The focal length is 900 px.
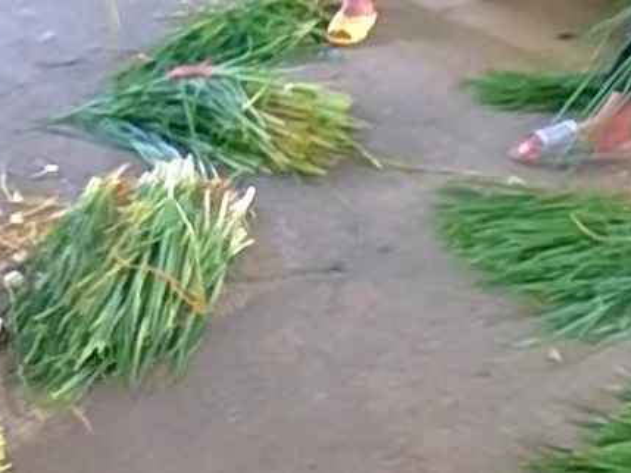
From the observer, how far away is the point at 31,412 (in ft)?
3.85

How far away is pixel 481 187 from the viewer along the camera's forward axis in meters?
1.67

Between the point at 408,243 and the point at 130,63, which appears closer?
the point at 408,243

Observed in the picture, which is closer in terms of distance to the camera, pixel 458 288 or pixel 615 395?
pixel 615 395

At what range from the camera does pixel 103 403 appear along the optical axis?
3.940 feet

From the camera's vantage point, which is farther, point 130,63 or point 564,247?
point 130,63

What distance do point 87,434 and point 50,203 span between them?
1.909 ft

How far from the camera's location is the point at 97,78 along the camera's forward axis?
2.12 m

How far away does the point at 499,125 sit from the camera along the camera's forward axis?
1993mm

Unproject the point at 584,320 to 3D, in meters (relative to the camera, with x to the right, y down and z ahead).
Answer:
(0.410, 0.129, 1.350)

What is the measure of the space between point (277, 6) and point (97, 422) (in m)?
1.50

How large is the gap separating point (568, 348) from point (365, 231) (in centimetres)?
42.8

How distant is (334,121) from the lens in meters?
1.83

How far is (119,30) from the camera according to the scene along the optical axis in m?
2.55

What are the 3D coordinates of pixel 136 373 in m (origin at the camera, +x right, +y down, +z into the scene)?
(-0.245, 0.188, 1.237)

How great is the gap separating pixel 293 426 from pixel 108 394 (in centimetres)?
25.6

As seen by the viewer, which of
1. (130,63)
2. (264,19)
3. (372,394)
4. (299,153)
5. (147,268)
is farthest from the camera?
(264,19)

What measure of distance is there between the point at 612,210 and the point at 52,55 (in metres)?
1.66

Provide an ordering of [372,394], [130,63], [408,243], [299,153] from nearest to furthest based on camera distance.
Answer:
[372,394], [408,243], [299,153], [130,63]

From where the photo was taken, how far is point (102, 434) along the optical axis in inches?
45.36

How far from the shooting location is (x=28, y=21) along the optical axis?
2.35 metres

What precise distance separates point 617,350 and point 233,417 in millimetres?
566

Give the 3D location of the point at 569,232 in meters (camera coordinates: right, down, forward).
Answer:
(0.429, -0.006, 1.494)
